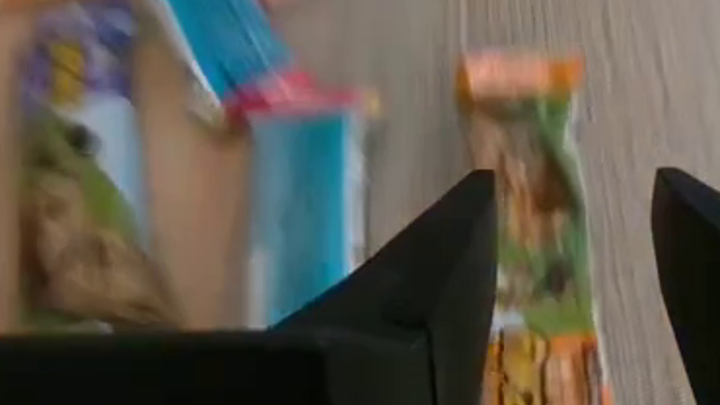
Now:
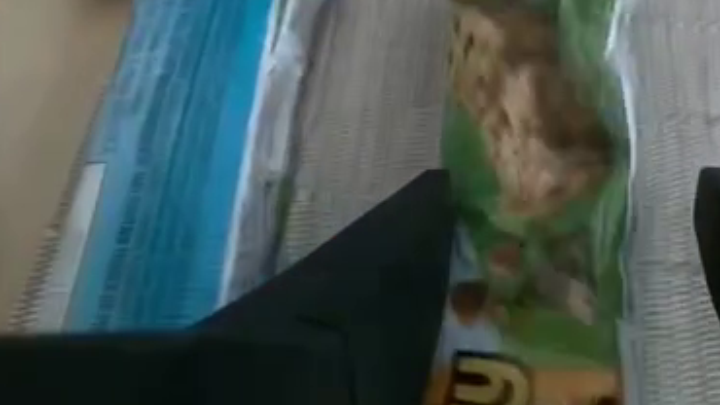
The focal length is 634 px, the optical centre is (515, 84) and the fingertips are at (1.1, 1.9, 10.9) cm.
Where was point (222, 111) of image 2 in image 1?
[325, 213]
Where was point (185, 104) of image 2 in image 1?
[300, 211]
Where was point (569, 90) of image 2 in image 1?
[546, 169]
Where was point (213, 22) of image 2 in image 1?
[313, 156]
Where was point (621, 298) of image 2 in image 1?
[590, 292]
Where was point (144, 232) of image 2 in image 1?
[296, 293]
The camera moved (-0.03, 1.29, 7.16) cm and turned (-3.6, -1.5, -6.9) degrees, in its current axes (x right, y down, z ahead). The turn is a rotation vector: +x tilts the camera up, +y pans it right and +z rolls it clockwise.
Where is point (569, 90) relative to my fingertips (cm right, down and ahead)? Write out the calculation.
Match in image 1: (546, 169)
Lens distortion: small
Corrected for the turn = (546, 169) rotated by (3.6, 1.5, 6.9) degrees = (554, 133)
Disparity in y = 133 - 90 = 43 px
Pixels from centre = 133 - 84 = 49 px
Depth = (focal length × move down - pixels from centre × move ahead) / disparity = (634 × 1.29 - 49 × 7.16) / 43 = (817.86 - 350.84) / 43 = 467.02 / 43 = 10.9 cm
Right of the camera = (x - centre x) × depth / focal length = (569 - 515) × 10.9 / 634 = 0.9 cm
Down from the camera = (y - centre y) × depth / focal length = (90 - 84) × 10.9 / 634 = 0.1 cm
From the fingertips = (right, down, depth) - fingertips = (0.9, 0.1, 10.9) - (1.1, 1.9, 10.9) = (-0.2, -1.8, 0.0) cm
Between the fingers? maybe
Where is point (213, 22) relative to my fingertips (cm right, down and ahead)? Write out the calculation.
Match in image 1: (313, 156)
Lens distortion: small
Corrected for the turn = (313, 156) rotated by (3.6, 1.5, 6.9) degrees = (327, 92)
Disparity in x = 327 - 213 = 114 px
Pixels from centre = 327 - 515 = -188 px
Depth = (focal length × move right - pixels from centre × move ahead) / disparity = (634 × (-0.03) - (-188) × 7.16) / 114 = (-19.02 - (-1346.08)) / 114 = 1327.06 / 114 = 11.6 cm
Right of the camera = (x - centre x) × depth / focal length = (213 - 515) × 11.6 / 634 = -5.5 cm
Down from the camera = (y - centre y) × depth / focal length = (22 - 84) × 11.6 / 634 = -1.1 cm
From the fingertips = (right, down, depth) - fingertips = (-5.5, -1.1, 11.6) - (1.1, 1.9, 10.9) = (-6.6, -3.0, 0.7) cm
Between the fingers? no
